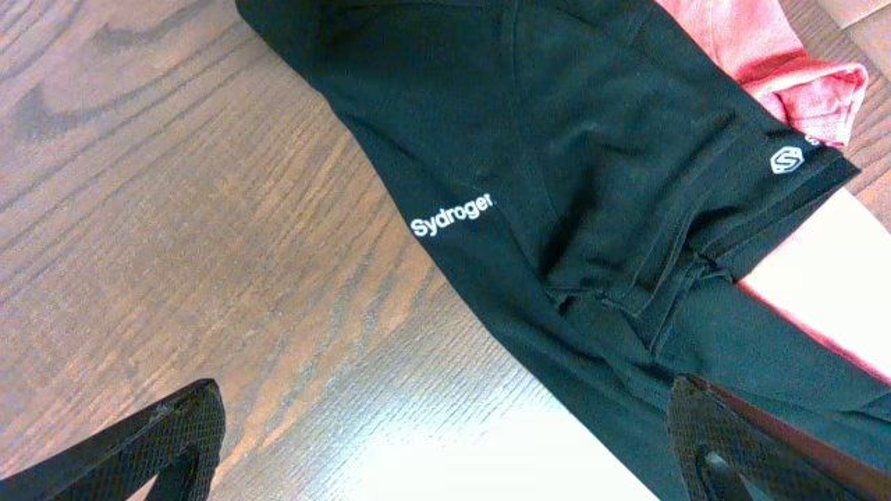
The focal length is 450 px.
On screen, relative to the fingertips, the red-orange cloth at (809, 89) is higher.
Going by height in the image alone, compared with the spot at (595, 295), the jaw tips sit lower.
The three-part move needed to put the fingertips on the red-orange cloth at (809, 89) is 235mm to the right, 45mm up and 234mm forward.
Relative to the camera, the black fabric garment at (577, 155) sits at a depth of 296mm.
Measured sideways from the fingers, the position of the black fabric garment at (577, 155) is 88mm to the right.
